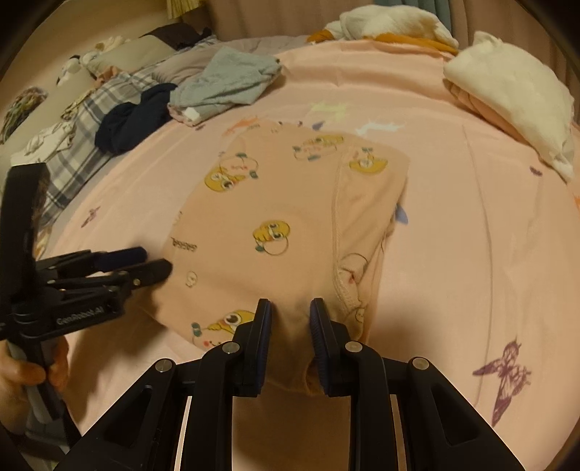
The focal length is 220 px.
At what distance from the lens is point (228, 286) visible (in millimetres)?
136

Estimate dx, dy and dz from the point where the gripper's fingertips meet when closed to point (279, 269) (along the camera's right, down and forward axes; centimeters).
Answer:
(-0.7, -2.5, 0.2)

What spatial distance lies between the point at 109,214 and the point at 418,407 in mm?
428

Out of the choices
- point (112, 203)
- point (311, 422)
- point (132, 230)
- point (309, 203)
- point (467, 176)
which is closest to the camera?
point (311, 422)

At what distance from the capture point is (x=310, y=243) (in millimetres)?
132

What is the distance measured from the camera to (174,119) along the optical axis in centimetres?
46.6

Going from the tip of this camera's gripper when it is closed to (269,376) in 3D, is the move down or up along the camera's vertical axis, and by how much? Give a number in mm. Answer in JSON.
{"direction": "down", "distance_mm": 31}

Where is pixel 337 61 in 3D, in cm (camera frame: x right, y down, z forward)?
(10.4, -40.9, 34.8)

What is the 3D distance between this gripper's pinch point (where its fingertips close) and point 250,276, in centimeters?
3.2

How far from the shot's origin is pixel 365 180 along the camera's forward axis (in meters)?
0.139

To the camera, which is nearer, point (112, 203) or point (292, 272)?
point (292, 272)

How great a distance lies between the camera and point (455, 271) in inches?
4.84

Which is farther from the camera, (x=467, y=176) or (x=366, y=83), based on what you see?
(x=366, y=83)

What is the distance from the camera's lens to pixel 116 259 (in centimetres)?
16.7

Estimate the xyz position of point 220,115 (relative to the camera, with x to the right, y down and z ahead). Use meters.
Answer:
(-0.152, -0.294, 0.409)

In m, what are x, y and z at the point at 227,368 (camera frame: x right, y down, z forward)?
(-0.021, 0.040, 0.065)

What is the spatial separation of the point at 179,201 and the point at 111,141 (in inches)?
20.34

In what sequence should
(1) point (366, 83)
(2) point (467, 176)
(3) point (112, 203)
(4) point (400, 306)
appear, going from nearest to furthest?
(4) point (400, 306) < (2) point (467, 176) < (3) point (112, 203) < (1) point (366, 83)

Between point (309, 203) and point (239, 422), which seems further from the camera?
point (309, 203)

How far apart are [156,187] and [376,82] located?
0.449 metres

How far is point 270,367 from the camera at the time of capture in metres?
0.106

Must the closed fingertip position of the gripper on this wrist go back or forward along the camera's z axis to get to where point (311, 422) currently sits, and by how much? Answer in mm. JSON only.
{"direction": "back", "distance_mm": 36}

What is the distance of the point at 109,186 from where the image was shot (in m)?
0.362

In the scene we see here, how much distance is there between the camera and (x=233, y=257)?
144mm

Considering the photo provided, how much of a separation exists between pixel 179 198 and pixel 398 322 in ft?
0.839

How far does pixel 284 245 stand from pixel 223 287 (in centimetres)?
4.7

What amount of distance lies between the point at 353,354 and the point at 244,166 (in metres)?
0.177
